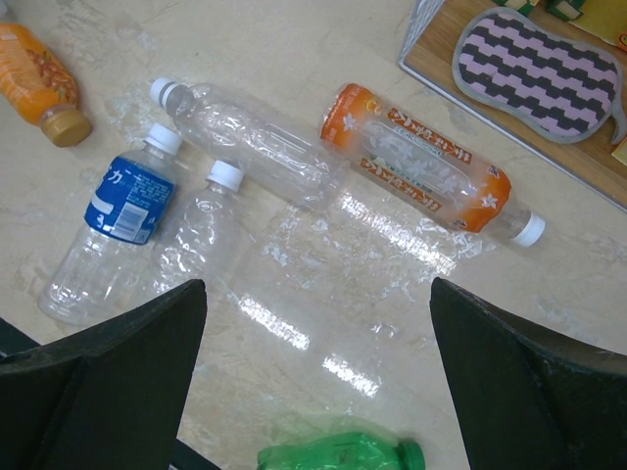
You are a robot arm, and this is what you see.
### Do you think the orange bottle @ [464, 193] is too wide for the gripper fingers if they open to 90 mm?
nope

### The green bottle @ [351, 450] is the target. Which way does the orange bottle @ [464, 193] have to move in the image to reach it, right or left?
left

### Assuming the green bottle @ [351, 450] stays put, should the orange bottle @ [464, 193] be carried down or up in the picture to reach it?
down

